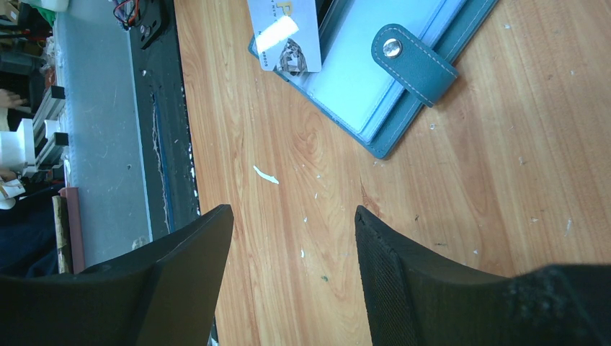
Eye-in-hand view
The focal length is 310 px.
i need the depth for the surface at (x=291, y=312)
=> 244 mm
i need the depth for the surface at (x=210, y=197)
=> 316 mm
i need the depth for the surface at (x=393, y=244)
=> 95 mm
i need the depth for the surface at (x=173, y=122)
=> 366 mm
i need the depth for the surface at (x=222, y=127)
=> 301 mm
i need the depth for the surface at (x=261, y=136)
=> 263 mm
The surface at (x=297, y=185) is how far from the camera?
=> 237 mm
